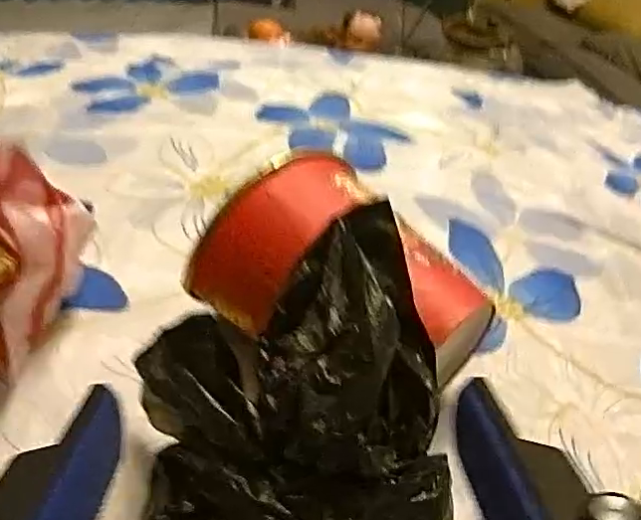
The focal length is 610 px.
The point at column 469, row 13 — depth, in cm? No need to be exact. The point at column 469, row 13 sits about 124 cm away.
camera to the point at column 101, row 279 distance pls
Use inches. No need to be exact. Depth: 9 in.
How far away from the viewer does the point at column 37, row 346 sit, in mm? 191 mm or so.
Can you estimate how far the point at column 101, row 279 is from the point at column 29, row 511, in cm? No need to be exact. Around 16 cm.
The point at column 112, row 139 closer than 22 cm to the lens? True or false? false
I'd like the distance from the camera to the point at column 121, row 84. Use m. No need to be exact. 0.37 m, roughly.
